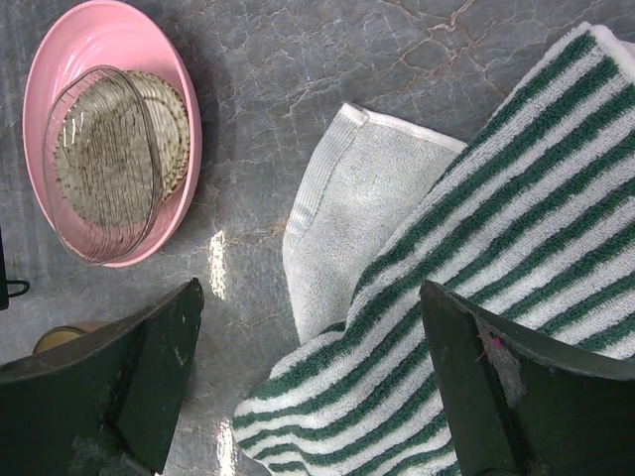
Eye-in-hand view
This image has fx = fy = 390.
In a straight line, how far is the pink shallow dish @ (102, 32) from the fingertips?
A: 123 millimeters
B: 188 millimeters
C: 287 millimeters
C
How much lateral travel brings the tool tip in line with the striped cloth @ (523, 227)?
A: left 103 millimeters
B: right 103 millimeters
B
